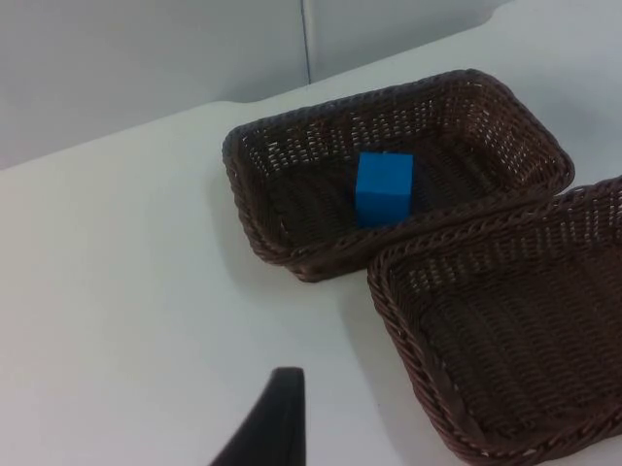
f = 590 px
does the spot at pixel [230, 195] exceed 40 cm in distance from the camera yep
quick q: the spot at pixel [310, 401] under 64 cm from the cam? yep
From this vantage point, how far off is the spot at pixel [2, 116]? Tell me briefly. From where the picture was taken, the spot at pixel [2, 116] is about 65.0 cm away.
